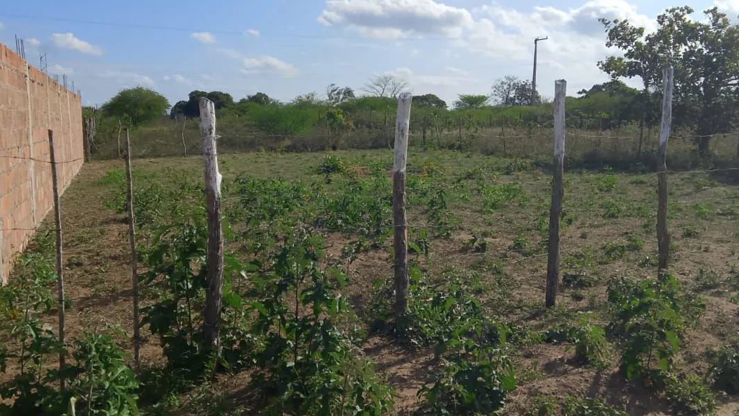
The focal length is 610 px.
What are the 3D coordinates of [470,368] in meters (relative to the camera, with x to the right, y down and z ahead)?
(0.56, 0.90, 3.47)

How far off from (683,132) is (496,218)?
1165 cm

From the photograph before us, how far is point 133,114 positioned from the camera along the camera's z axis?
3352cm

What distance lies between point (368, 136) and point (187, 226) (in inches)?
867

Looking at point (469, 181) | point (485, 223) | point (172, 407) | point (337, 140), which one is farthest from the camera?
point (337, 140)

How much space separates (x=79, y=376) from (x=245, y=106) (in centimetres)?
3346

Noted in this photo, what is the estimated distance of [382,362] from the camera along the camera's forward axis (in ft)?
15.6

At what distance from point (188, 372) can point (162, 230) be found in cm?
99

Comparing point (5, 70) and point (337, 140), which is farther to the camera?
point (337, 140)

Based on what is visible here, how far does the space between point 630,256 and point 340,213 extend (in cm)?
418

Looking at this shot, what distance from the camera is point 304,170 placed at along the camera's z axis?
57.5 ft

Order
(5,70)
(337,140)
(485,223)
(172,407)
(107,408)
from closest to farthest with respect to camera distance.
(107,408)
(172,407)
(5,70)
(485,223)
(337,140)

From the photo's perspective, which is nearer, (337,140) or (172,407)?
(172,407)

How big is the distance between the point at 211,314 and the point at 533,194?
9395 millimetres

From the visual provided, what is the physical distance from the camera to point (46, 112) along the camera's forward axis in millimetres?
11035

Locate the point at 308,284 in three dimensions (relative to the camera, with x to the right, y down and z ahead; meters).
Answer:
(-0.66, 0.83, 6.63)

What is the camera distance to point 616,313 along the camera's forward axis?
17.7 ft

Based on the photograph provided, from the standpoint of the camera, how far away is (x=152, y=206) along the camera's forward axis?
10.3 meters

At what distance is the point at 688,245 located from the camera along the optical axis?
330 inches

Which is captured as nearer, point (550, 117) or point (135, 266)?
point (135, 266)

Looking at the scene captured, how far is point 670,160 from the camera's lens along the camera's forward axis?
16.9m

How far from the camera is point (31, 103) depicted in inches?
358

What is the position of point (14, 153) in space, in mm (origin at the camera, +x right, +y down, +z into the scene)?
(-4374, -674, 7328)
